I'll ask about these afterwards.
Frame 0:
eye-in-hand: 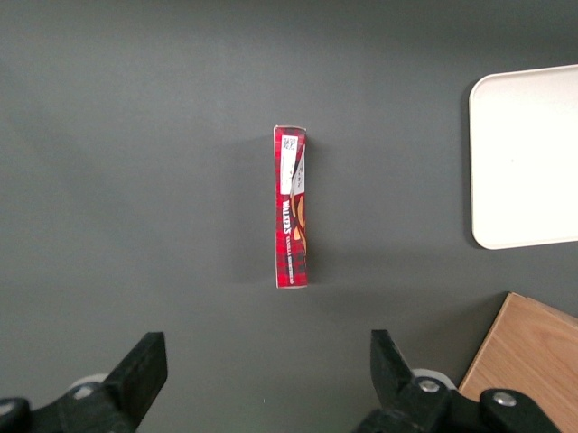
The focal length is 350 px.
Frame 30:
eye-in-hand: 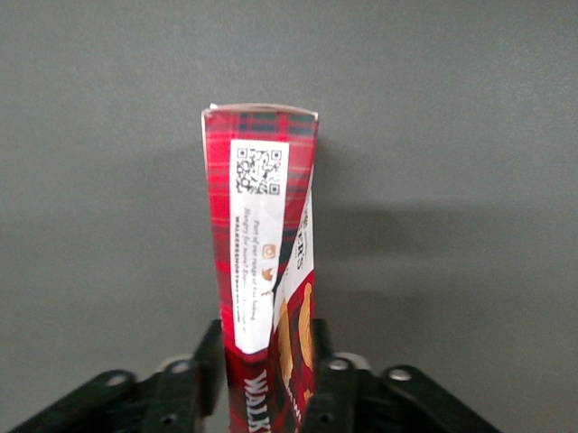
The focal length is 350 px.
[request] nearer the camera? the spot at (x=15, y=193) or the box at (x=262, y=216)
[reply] the box at (x=262, y=216)
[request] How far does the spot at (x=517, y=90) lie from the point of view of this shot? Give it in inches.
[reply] I'd estimate 8.3 in.
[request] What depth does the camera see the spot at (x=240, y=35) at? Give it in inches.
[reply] 8.2 in, roughly.
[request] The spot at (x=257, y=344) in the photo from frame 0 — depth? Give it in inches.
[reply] It's roughly 23.5 in from the lens.
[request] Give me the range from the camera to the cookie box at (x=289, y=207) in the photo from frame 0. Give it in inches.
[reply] Its depth is about 17.6 in.
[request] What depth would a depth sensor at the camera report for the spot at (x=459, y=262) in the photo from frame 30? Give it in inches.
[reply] 9.1 in.
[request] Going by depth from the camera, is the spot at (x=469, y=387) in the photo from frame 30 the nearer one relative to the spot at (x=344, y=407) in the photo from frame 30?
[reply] no
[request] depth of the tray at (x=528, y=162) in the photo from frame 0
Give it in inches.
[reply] I'd say 21.2 in.
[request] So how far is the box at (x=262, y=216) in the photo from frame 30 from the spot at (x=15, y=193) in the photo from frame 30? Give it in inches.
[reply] I'd say 7.9 in.
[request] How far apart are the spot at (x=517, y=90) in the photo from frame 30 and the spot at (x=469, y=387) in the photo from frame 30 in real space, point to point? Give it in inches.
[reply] Roughly 7.9 in in a straight line.
